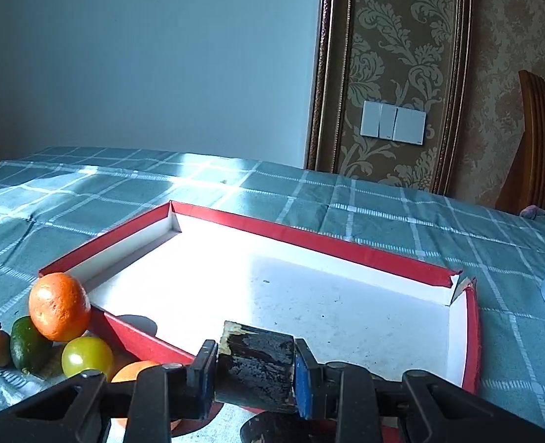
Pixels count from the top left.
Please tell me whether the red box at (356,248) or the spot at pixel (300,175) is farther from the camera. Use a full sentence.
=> Out of the red box at (356,248) and the spot at pixel (300,175), the one further from the camera is the spot at pixel (300,175).
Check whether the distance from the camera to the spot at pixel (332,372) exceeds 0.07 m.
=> yep
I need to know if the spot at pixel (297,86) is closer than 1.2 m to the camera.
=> yep
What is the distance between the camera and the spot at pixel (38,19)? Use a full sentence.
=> The photo places the spot at pixel (38,19) at a depth of 0.783 m.
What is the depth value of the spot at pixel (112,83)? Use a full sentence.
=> The spot at pixel (112,83) appears at a camera distance of 0.883 m.
